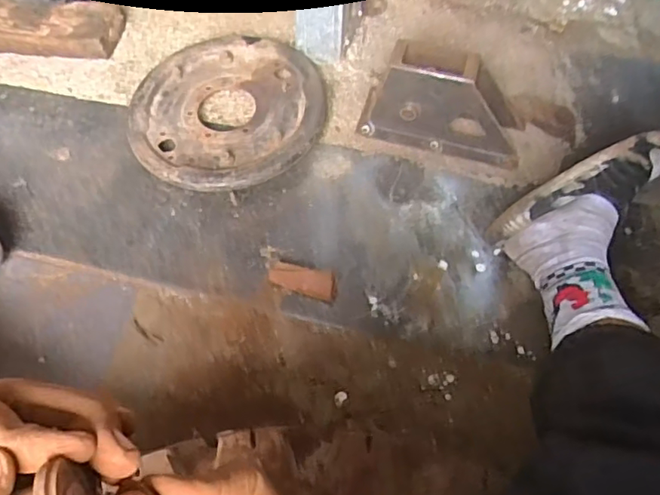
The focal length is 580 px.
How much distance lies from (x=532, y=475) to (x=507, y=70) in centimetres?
64.8

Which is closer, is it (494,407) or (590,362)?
(590,362)

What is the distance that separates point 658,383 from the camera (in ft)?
1.52

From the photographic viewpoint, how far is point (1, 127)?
0.87 metres

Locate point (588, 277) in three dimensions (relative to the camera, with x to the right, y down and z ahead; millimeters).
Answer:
(286, 33, 654)

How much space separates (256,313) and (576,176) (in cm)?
43.1

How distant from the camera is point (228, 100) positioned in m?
0.89

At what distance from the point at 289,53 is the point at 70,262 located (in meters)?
0.45

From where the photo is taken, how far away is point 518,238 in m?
0.74

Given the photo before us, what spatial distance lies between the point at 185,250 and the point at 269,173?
15.5 centimetres

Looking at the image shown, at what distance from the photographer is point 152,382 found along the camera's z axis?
0.70 m

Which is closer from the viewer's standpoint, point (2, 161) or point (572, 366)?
point (572, 366)

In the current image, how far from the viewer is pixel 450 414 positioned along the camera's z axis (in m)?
0.69

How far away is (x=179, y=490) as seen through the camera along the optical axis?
210 millimetres

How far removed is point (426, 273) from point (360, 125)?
252 mm

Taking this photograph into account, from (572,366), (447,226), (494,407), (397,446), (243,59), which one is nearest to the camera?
(397,446)

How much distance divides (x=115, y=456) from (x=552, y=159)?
78.3cm

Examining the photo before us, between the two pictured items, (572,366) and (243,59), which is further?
(243,59)

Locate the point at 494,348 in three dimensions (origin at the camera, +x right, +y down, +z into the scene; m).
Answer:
(0.202, 0.125, 0.721)

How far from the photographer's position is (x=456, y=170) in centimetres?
83.6

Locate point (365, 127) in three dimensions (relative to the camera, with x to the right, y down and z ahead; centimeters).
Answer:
(5.2, -17.9, 86.5)

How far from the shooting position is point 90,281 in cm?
76.1

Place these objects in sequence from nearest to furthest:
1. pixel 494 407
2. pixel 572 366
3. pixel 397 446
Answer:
pixel 397 446 → pixel 572 366 → pixel 494 407
